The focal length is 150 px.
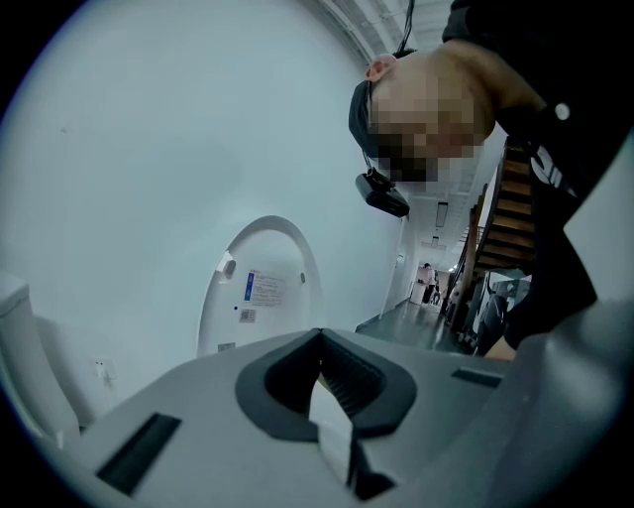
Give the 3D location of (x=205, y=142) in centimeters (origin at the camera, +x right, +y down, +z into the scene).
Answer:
(-29.5, -29.7, 28.0)

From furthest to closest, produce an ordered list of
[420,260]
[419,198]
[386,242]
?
[420,260]
[419,198]
[386,242]

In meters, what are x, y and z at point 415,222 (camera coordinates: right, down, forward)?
(2.396, -0.824, 3.306)

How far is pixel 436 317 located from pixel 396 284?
1.880 m

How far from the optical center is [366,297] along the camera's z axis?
4.387 ft

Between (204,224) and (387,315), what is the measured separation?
9.150ft

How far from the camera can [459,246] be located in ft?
13.121

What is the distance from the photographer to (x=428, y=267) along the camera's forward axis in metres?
5.003

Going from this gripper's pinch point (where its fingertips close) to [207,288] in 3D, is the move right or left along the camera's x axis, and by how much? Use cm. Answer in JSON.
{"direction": "left", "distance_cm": 24.2}

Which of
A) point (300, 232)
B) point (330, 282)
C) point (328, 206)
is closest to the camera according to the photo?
point (300, 232)

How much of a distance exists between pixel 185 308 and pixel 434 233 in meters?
5.180

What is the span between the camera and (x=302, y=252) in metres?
0.540

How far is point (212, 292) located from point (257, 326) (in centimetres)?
17.2

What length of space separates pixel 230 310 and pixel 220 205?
0.276 meters

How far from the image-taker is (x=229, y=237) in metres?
0.371

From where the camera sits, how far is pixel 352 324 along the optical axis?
47.02 inches

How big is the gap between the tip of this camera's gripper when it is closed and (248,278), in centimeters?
35.0

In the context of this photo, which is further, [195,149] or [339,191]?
[339,191]

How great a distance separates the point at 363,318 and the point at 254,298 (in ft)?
4.181

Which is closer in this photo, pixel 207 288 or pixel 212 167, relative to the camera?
pixel 207 288

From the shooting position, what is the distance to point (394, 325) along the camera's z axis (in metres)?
2.001

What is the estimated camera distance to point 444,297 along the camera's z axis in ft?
11.750

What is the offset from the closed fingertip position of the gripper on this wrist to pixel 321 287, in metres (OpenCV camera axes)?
(0.002, 0.062, 0.437)

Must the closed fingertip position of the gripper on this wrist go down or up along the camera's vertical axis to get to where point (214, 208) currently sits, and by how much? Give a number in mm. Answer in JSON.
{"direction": "up", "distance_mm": 176}

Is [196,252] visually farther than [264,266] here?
No

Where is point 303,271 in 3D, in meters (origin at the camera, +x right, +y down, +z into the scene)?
(-0.056, 0.057, 0.550)

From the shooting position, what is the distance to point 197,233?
0.308 m
